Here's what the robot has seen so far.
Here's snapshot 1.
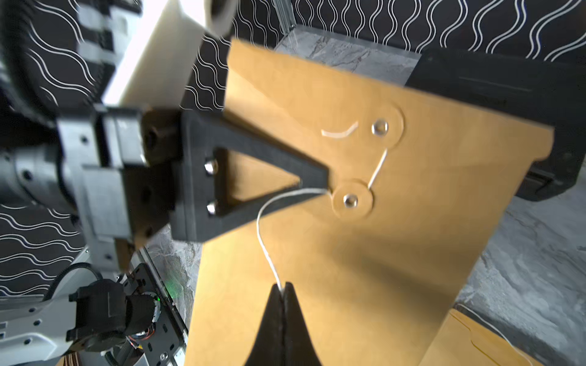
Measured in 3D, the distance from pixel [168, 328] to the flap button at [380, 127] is 0.49 m.
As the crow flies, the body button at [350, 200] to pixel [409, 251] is 0.05 m.
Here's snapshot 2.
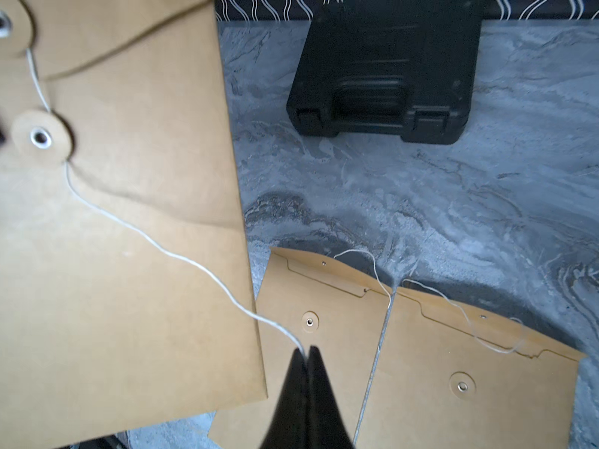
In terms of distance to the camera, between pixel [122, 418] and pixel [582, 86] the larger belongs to pixel [582, 86].
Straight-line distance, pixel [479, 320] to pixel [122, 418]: 0.32 m.
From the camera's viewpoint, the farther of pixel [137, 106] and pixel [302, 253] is pixel [302, 253].
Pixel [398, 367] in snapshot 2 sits 0.28 m from the camera.
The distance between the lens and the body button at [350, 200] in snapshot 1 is 0.12 m.
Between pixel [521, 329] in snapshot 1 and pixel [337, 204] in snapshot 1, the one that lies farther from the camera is pixel [521, 329] in snapshot 1.
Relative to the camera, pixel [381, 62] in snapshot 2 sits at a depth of 0.32 m.
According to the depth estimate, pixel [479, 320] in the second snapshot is 0.27 m from the camera.
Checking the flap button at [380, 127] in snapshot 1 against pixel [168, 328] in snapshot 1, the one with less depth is the flap button at [380, 127] in snapshot 1.
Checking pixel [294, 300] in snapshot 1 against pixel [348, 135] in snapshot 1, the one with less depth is pixel [294, 300] in snapshot 1.
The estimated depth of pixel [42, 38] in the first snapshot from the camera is 0.35 m.
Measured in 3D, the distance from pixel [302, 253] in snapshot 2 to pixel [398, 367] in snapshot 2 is 0.17 m.
